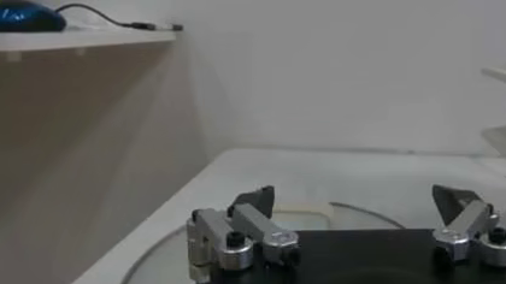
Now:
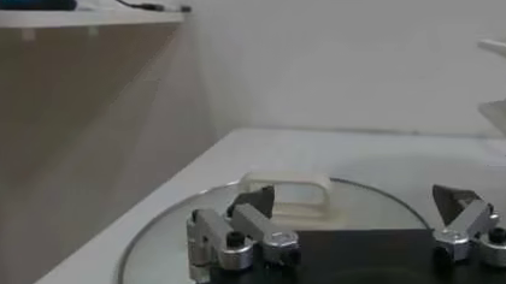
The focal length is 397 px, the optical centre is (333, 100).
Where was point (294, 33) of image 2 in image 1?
[288, 52]
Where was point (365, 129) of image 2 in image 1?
[359, 148]
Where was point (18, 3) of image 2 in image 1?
[5, 24]
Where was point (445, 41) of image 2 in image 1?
[438, 61]
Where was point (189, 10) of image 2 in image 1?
[181, 28]
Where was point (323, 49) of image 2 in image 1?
[317, 69]
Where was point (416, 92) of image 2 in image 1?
[410, 111]
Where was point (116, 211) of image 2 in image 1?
[101, 234]
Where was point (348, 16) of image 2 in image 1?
[343, 35]
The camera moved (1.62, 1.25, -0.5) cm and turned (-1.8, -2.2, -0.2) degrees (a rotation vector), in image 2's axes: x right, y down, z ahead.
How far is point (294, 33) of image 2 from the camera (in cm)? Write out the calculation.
Same point in image 1: (288, 52)
Lens distortion: small
Corrected for the turn = (288, 52) rotated by (1.8, 2.2, 0.2) degrees = (303, 39)
Shift in x = 303 - 294 = 9 px, too small to triangulate
Estimated depth: about 69.4 cm
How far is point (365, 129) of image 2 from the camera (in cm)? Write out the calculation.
Same point in image 1: (359, 148)
Lens distortion: small
Corrected for the turn = (359, 148) rotated by (1.8, 2.2, 0.2) degrees = (374, 136)
Shift in x = 374 - 365 = 9 px, too small to triangulate
Estimated depth: about 71.8 cm
